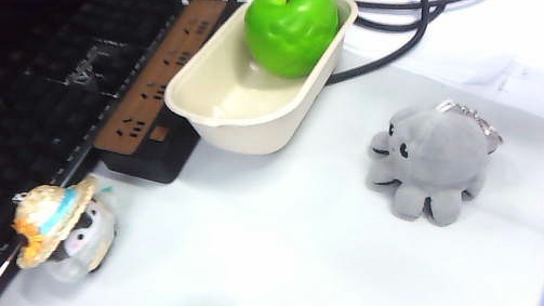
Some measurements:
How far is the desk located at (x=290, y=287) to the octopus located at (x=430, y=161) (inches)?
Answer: 4.8 in
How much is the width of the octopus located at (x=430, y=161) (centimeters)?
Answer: 7.3 cm
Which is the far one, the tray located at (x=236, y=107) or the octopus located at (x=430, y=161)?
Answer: The tray
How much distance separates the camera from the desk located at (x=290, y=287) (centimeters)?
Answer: 32.2 cm
